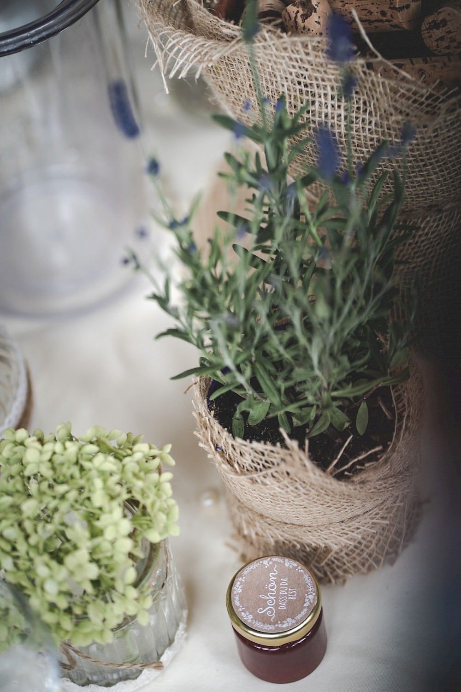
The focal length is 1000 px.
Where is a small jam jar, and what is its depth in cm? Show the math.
Location: (277, 619)
Edges: (263, 557), (291, 682)
Size in the image = √((291 - 263)² + (682 - 557)²) = 128 px
Physical size ≈ 6.8 cm
Depth = focal length × physical size / size in the image = 1000 × 6.8 / 128 = 53.1 cm
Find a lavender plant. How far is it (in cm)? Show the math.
Location: (299, 272)
Edges: (288, 431), (333, 19)
Size in the image = √((333 - 288)² + (431 - 19)²) = 414 px
Physical size ≈ 21.1 cm
Depth = focal length × physical size / size in the image = 1000 × 21.1 / 414 = 51.0 cm
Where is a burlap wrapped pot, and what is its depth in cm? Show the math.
Location: (318, 497)
Edges: (223, 483), (418, 505)
Size in the image = √((418 - 223)² + (505 - 483)²) = 196 px
Physical size ≈ 10.8 cm
Depth = focal length × physical size / size in the image = 1000 × 10.8 / 196 = 55.1 cm
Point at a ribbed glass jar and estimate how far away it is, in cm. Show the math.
Location: (133, 632)
Edges: (97, 684), (176, 571)
Size in the image = √((176 - 97)² + (684 - 571)²) = 138 px
Physical size ≈ 7.5 cm
Depth = focal length × physical size / size in the image = 1000 × 7.5 / 138 = 54.3 cm
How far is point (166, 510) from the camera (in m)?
0.503
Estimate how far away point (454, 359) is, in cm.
60.9
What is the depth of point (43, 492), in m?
0.496
